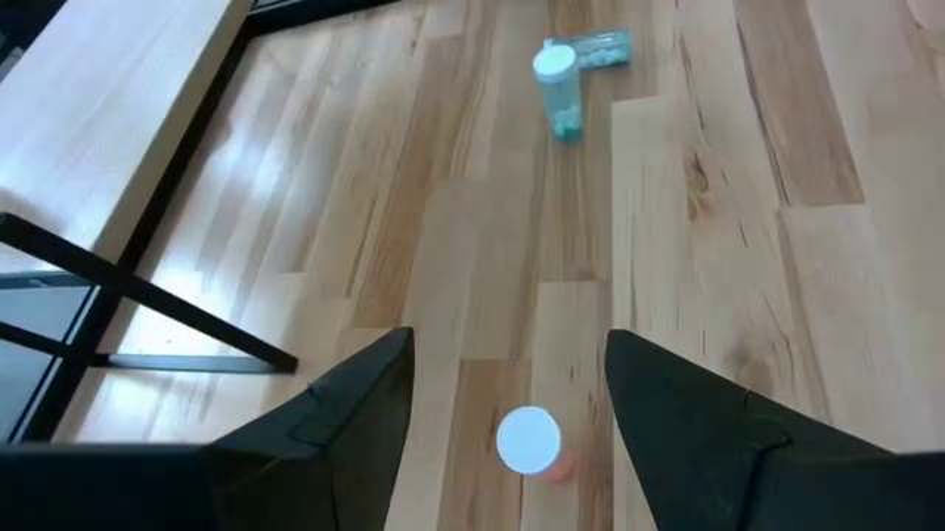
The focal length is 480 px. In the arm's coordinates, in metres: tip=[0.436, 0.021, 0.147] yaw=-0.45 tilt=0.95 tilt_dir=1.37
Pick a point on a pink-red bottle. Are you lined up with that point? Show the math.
Pink-red bottle: pixel (527, 444)
Spot straight below the gripper: (599, 467)
Offset right in the picture ~ -0.021 m
Offset up in the picture ~ 0.000 m
Picture right, in the arm's axes = (cos(yaw), sin(yaw)) = (cos(-0.45), sin(-0.45)) = (0.900, -0.435)
Picture up, in the arm's axes = (-sin(yaw), cos(yaw)) = (0.435, 0.900)
Move = offset right * picture right + offset up * picture up = -0.021 * (0.900, -0.435) + 0.000 * (0.435, 0.900) = (-0.019, 0.009) m
New position = tip + move = (0.436, 0.021) + (-0.019, 0.009) = (0.417, 0.030) m
Distance to move = sqrt((-0.019)**2 + 0.009**2) = 0.021 m
Lined up (within 0.02 m)? 0.021 >= 0.02, so no
